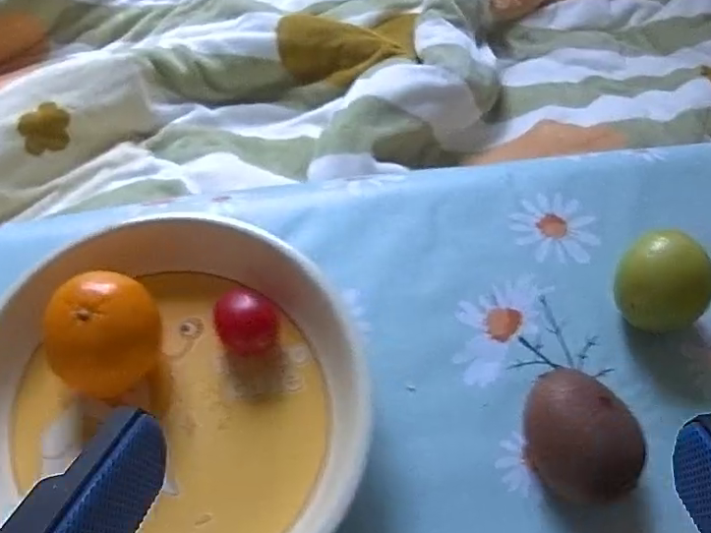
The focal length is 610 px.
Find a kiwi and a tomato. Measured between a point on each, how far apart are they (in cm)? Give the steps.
Kiwi: at (582, 436), depth ≈ 24.1 cm
Tomato: at (243, 316), depth ≈ 26.8 cm
Difference across the image ≈ 15.7 cm
Depth difference = 26.8 - 24.1 = 2.7 cm
Total distance = √(difference across the image² + depth difference²) = √(15.7² + 2.7²) = 15.9 cm
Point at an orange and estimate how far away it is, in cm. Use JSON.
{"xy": [101, 320], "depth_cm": 23.4}
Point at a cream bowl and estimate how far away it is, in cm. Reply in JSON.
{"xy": [172, 240], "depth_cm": 29.6}
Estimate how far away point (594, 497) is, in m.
0.236
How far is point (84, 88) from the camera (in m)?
0.616
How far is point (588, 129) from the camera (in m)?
0.644
